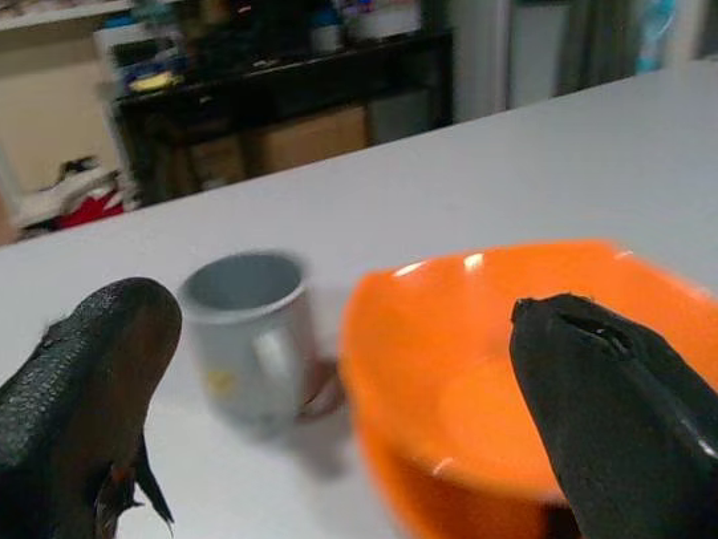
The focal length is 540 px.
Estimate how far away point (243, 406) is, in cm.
31.1
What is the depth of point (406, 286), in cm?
32.1
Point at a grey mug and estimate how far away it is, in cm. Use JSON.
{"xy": [247, 332], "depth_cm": 28.2}
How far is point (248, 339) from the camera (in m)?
0.284
